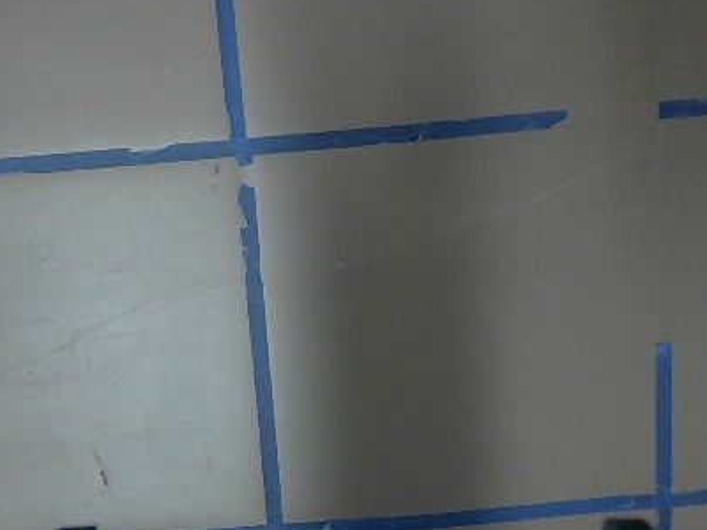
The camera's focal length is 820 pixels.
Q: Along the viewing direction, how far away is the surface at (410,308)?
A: Close to 0.492 m.
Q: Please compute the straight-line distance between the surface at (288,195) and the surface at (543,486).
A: Somewhere around 0.240 m.
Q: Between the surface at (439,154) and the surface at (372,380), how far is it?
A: approx 0.141 m
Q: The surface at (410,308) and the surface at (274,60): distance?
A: 0.165 m or so.
